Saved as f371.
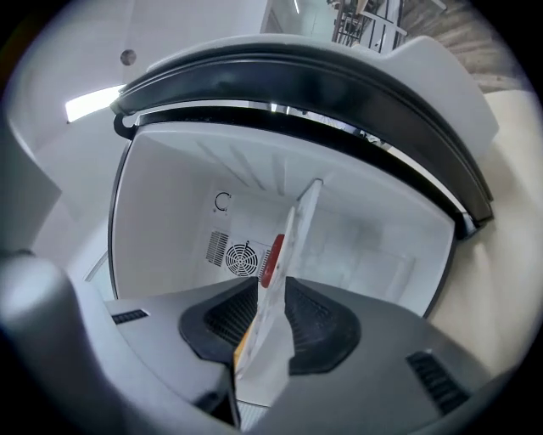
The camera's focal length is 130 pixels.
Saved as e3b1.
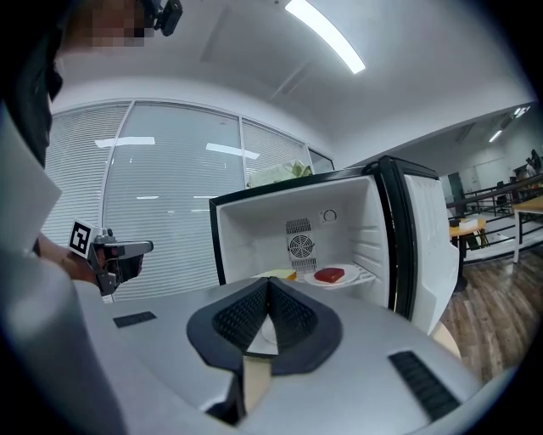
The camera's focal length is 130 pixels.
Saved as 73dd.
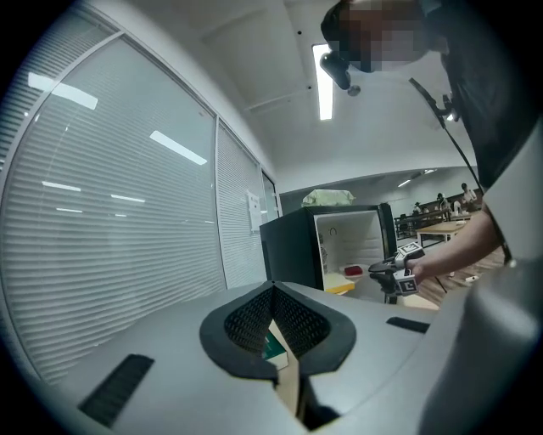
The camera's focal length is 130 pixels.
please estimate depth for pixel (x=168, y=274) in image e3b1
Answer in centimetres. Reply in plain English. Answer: It's about 66.8 cm away.
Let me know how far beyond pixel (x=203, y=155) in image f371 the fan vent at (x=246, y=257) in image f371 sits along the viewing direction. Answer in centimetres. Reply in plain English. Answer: About 15.3 cm.
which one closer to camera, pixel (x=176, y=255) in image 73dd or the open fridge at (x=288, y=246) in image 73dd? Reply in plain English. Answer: The open fridge at (x=288, y=246) in image 73dd.
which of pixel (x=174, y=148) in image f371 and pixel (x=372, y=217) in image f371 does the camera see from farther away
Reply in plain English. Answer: Probably pixel (x=372, y=217) in image f371.
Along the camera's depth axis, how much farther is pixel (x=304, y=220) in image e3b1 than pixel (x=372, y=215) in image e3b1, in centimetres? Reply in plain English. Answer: Roughly 21.4 cm.
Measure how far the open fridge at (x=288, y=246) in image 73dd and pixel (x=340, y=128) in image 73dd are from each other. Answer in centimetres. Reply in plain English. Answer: roughly 360.7 cm
